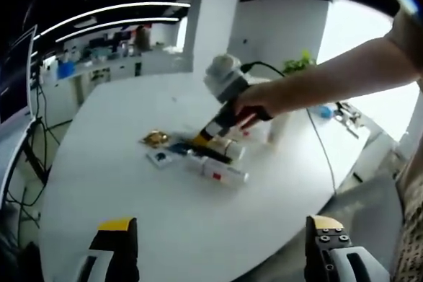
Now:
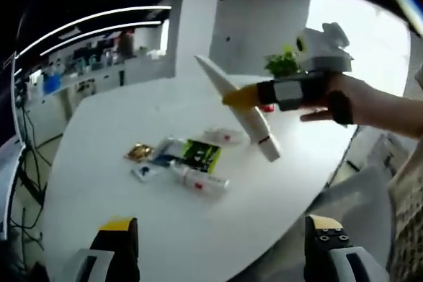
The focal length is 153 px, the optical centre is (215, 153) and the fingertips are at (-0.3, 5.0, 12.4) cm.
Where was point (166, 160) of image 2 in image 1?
[183, 149]
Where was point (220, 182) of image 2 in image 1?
[239, 173]
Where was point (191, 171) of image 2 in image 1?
[210, 160]
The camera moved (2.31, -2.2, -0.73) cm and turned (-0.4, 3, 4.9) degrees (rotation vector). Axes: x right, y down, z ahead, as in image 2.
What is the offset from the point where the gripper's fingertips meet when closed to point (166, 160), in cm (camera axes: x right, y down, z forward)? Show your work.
Match in image 1: (183, 149)
Lens distortion: small
With the camera's turn undone = (183, 149) rotated by (0.4, -3, -4.9) degrees = (174, 151)
Shift in y = 151 - 160 = -9 px, too small to triangulate
Depth: about 34.7 cm
Right of the camera: about -11.4 cm
Down from the camera: about 1.5 cm
Offset = (right, down, depth) - fingertips = (-11.4, 1.5, 34.7) - (-0.3, 5.0, 12.4) = (-11.1, -3.5, 22.3) cm
Between the fingers? no
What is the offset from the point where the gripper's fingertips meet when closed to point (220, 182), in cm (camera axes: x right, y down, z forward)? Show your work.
Match in image 1: (239, 173)
Lens distortion: too large to triangulate
Depth: about 28.1 cm
Right of the camera = (x - centre x) * depth / focal length = (220 - 215) * 28.1 / 153 = 0.9 cm
Down from the camera = (y - centre y) * depth / focal length = (182 - 153) * 28.1 / 153 = 5.3 cm
Offset = (right, down, depth) - fingertips = (0.9, 5.3, 28.1) - (-0.3, 5.0, 12.4) = (1.2, 0.3, 15.7) cm
Between the fingers? no
